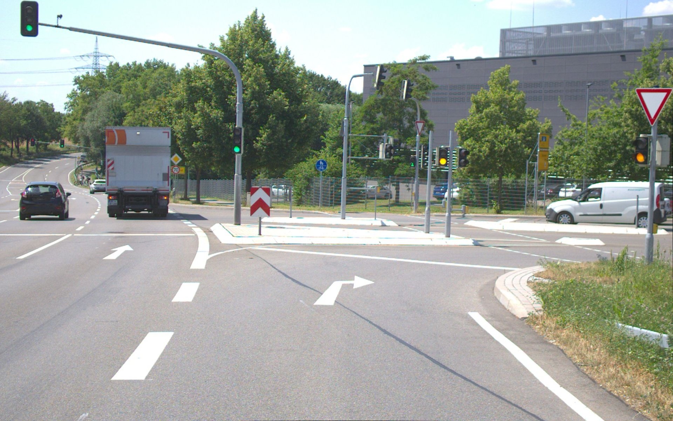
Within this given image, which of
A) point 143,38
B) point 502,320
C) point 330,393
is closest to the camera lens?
point 330,393

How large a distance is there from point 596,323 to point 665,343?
1890 millimetres

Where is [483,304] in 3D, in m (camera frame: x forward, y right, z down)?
(15.21, 1.89, 1.23)

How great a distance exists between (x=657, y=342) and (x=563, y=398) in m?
1.44

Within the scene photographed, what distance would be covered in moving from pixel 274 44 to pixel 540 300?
189 feet

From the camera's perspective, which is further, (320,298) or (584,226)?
(584,226)

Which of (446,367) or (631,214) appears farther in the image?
(631,214)

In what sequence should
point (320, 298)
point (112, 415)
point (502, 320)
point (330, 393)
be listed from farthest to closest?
1. point (320, 298)
2. point (502, 320)
3. point (330, 393)
4. point (112, 415)

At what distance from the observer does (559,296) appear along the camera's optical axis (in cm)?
1356

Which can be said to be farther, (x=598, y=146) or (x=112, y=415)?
(x=598, y=146)

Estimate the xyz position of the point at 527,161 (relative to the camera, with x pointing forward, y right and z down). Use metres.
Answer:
(60.23, 9.68, -2.25)

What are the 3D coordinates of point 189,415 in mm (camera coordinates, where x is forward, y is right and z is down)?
(7971, -959, 1375)

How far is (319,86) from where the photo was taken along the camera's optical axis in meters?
72.3

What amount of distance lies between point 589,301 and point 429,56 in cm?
6761

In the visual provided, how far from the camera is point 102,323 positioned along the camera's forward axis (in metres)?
12.8

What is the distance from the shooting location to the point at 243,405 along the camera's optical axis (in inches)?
322

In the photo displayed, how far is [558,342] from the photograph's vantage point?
11.5 meters

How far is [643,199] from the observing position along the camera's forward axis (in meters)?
46.8

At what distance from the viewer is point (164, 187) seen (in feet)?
153

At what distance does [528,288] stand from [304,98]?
57.2 metres

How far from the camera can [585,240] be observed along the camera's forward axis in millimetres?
37014

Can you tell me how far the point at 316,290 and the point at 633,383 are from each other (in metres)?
8.27

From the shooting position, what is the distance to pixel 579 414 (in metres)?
8.05
